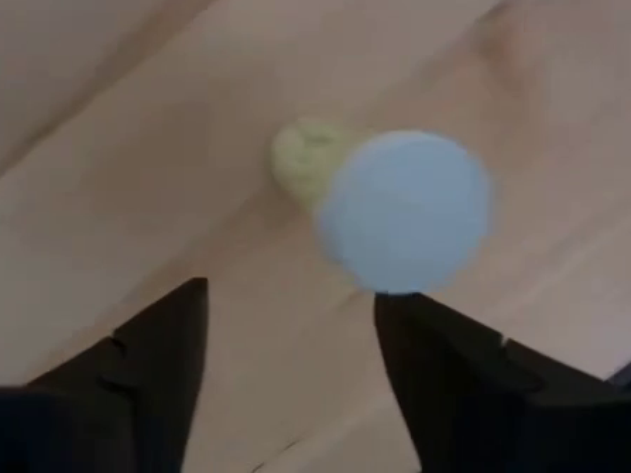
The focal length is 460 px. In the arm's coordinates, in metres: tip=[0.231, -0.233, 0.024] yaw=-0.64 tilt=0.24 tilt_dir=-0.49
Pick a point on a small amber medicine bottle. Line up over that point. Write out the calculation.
Small amber medicine bottle: at (403, 212)
Where the gripper would land: (257, 242)
Gap right in the picture ≈ 0.006 m
Gap up in the picture ≈ 0.031 m
Picture right, in the arm's axes = (cos(yaw), sin(yaw)) = (cos(-0.64), sin(-0.64)) = (0.802, -0.597)
Picture up, in the arm's axes = (-sin(yaw), cos(yaw)) = (0.597, 0.802)
Move = gap right × picture right + gap up × picture up = 0.006 × (0.802, -0.597) + 0.031 × (0.597, 0.802) = (0.023, 0.021) m
New position = tip + move = (0.231, -0.233) + (0.023, 0.021) = (0.254, -0.212) m
Length of the move = √(0.023² + 0.021²) = 0.031 m
Already lined up (within 0.02 m)? 0.031 ≥ 0.02, so no
